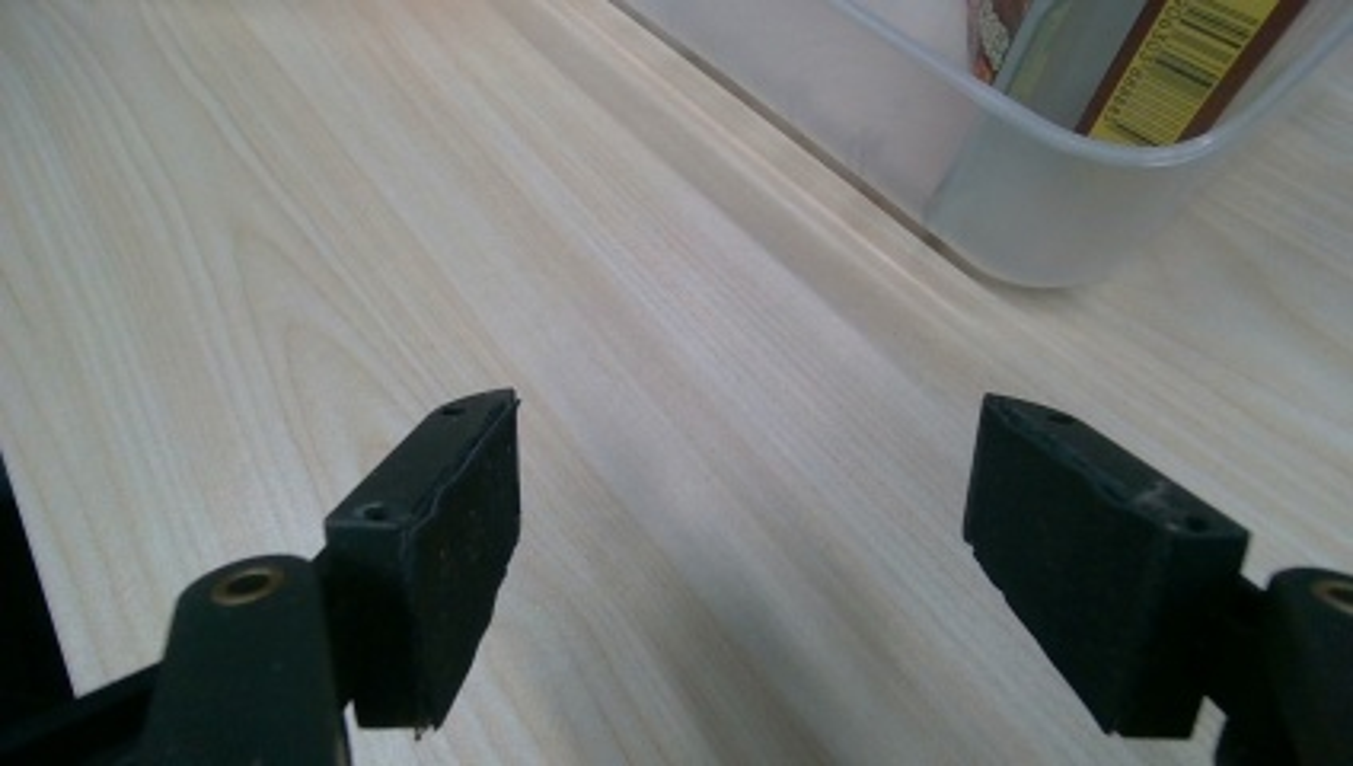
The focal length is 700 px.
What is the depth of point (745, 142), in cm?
19.2
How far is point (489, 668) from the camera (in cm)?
13.2
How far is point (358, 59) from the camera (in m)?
0.224
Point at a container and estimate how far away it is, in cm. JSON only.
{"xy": [1041, 199], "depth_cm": 12.9}
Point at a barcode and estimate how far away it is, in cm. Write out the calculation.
Pixel: (1201, 36)
Opposite edges: (1143, 41), (1215, 89)
Span in pixels = √((1215 − 1143)² + (89 − 41)²) = 87 px
Physical span ≈ 1.6 cm
Depth = focal length × physical span ÷ span in pixels = 700 × 1.6 ÷ 87 = 12.9 cm
